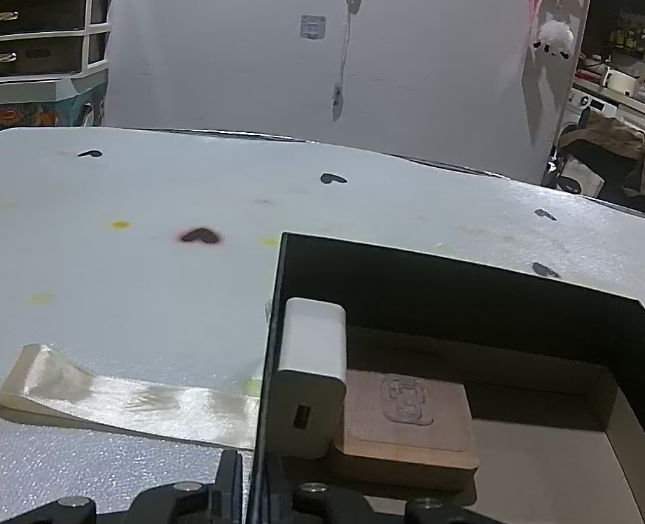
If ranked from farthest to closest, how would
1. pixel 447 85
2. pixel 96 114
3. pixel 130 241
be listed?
pixel 447 85 > pixel 96 114 > pixel 130 241

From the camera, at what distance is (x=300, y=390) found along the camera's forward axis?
0.603 feet

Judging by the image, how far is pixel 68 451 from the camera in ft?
0.59

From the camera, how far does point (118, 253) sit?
0.33 metres

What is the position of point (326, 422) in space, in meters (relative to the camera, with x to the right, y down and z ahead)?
(0.002, 0.060, 0.190)

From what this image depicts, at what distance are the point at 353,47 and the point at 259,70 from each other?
223 mm

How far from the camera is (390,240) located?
419 mm

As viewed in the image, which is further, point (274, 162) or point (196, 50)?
point (196, 50)

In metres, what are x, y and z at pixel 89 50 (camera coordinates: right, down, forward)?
(-0.466, -0.465, 0.961)

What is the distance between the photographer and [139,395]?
0.711 ft

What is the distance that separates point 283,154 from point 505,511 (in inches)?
18.06

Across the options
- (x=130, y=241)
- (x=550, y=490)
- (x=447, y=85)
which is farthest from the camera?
(x=447, y=85)

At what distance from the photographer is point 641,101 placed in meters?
2.51

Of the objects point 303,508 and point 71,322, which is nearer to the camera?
point 303,508

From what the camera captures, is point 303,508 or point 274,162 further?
point 274,162

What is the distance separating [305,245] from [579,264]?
348 millimetres

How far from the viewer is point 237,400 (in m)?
0.23

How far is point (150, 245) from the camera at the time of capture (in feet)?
1.13

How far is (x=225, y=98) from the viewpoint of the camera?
1.19m

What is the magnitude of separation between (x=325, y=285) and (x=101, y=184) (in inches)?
11.26

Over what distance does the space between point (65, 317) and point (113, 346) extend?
0.04 m

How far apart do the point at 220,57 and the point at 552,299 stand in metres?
1.08

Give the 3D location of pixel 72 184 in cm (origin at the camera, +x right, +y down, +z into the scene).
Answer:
(-21.8, -7.5, 42.4)
